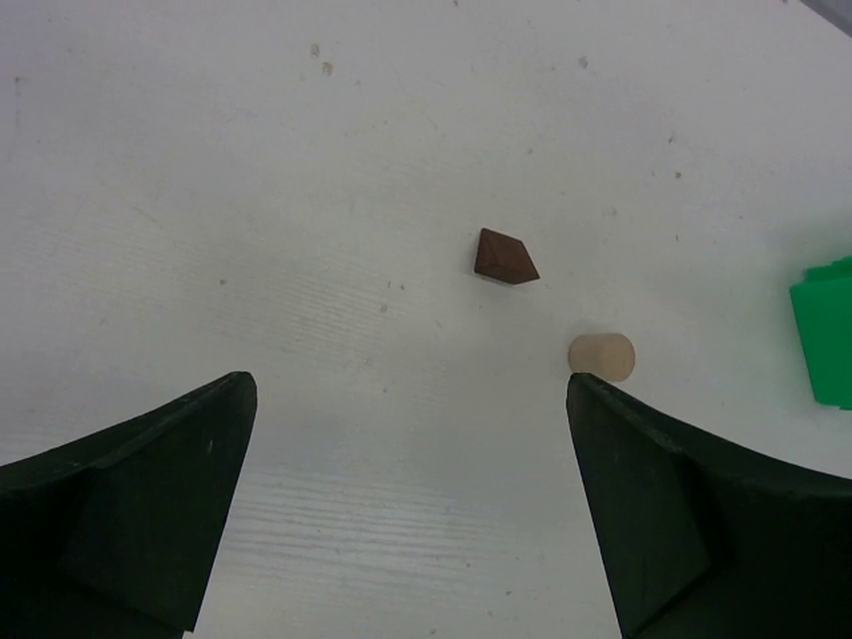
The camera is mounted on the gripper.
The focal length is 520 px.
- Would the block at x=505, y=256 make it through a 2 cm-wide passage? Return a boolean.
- False
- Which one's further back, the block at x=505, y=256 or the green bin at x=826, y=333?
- The green bin
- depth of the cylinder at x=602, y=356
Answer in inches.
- 12.1 in
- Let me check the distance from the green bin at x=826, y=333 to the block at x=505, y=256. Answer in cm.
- 28.9 cm
